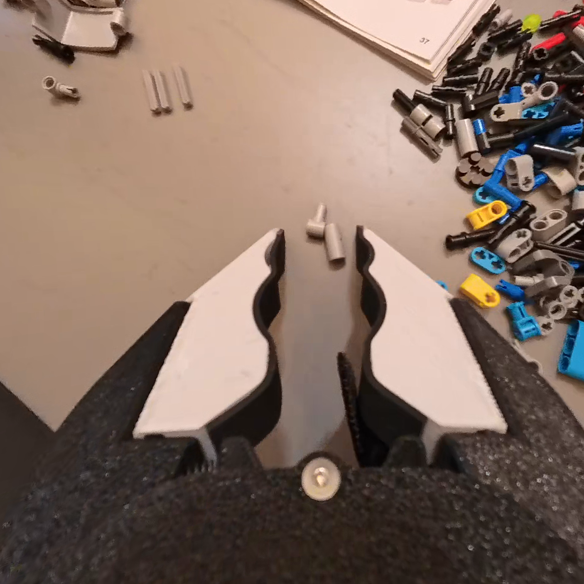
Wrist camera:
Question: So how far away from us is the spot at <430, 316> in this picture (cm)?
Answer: 8.5 cm

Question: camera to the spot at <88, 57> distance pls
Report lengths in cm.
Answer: 18.4 cm

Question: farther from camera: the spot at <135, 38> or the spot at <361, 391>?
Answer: the spot at <135, 38>

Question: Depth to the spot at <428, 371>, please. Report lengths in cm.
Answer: 7.2 cm

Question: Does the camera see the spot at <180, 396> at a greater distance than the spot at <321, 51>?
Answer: no

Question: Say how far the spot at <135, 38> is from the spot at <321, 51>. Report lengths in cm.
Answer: 10.2 cm

